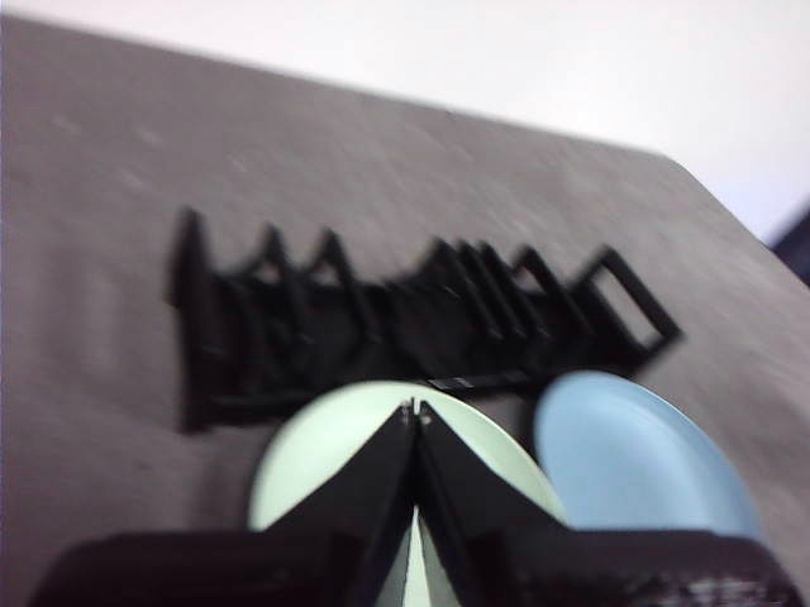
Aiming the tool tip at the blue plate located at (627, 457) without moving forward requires 17.4 cm to the right and 21.2 cm down.
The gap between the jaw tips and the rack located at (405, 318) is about 33.5 cm.
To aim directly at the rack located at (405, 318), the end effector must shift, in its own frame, down.
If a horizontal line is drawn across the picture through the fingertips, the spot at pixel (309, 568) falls below it.
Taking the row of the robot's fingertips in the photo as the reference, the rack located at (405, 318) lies above it.
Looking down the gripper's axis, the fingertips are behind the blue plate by 28.5 cm.
